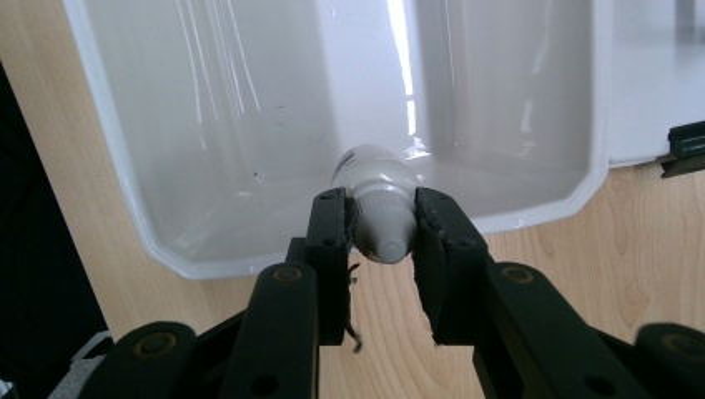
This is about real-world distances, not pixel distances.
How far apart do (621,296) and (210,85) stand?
0.353 metres

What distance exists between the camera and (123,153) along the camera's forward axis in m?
0.122

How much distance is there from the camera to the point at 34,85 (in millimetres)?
237

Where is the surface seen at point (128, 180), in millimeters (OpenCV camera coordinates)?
(-76, -6, 123)

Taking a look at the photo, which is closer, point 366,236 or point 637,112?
point 366,236

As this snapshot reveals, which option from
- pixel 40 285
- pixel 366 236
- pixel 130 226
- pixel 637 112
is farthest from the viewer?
pixel 40 285

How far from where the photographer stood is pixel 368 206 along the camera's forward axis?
0.339ft

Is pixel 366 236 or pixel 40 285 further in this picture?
pixel 40 285

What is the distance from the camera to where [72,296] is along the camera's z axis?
370mm

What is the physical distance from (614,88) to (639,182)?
8.9cm

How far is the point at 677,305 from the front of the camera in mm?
296

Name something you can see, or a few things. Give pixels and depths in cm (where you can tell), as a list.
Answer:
- tub [125,167]: 12.2 cm
- bottle [378,195]

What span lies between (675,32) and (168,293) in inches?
15.03

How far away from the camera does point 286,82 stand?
0.242 m

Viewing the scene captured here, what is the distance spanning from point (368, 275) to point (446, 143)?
4.46 inches

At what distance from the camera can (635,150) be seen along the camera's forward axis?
236 mm

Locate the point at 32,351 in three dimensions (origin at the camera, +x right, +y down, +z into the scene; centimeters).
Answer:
(-34.2, 16.4, 38.6)

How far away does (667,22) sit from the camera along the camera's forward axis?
0.217 metres
